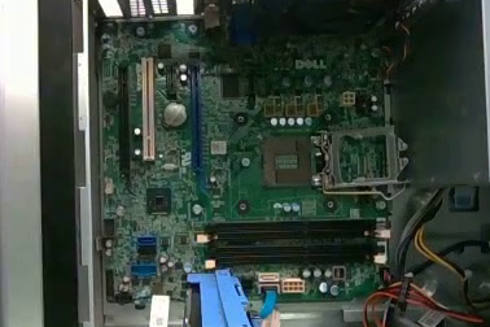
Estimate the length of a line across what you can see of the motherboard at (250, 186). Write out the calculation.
Real size ≈ 21.5 cm
Edge pixels: (250, 43), (250, 295)
Size in pixels = 295 - 43 = 252 px
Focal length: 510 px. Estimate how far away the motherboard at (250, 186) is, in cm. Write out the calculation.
Distance from the camera = focal length * real size / size in pixels = 510 * 21.5 / 252 = 43.5 cm
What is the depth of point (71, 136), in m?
0.28
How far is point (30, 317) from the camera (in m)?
0.46
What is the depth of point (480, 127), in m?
0.30
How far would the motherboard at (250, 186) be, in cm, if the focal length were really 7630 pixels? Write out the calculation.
Distance from the camera = focal length * real size / size in pixels = 7630 * 21.5 / 252 = 651.0 cm
